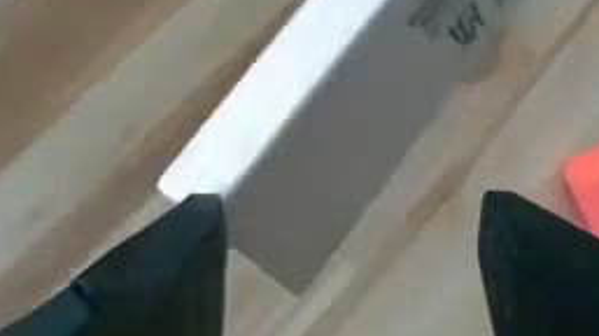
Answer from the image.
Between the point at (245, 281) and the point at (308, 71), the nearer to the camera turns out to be the point at (308, 71).
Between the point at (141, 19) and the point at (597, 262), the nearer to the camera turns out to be the point at (597, 262).
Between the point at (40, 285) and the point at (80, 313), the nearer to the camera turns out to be the point at (80, 313).
